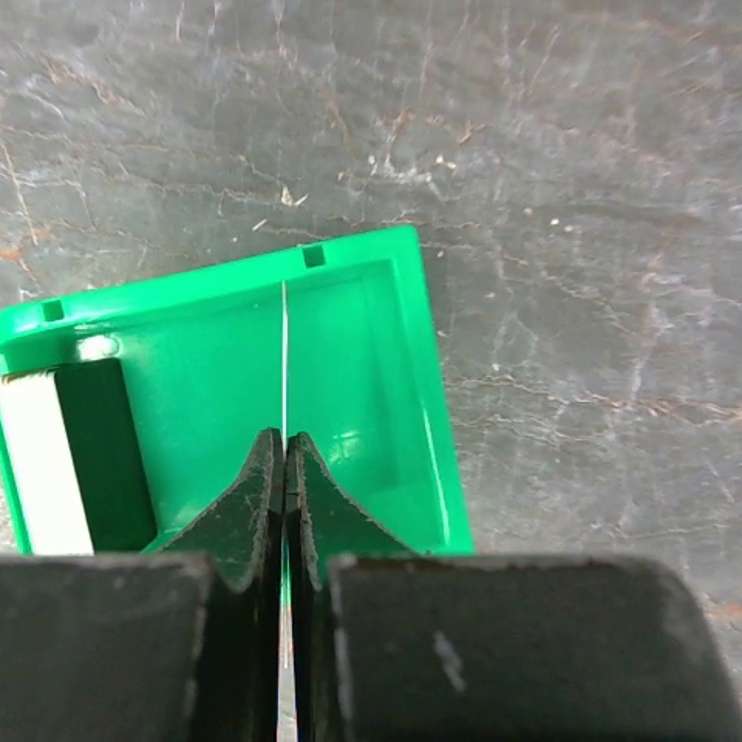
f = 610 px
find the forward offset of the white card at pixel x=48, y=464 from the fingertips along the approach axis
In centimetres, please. 3.8 centimetres.
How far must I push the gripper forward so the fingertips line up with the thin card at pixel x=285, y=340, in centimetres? 10.7 centimetres.
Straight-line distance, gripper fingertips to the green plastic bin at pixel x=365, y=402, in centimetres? 14.0 centimetres.
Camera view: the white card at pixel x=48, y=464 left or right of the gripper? Left.
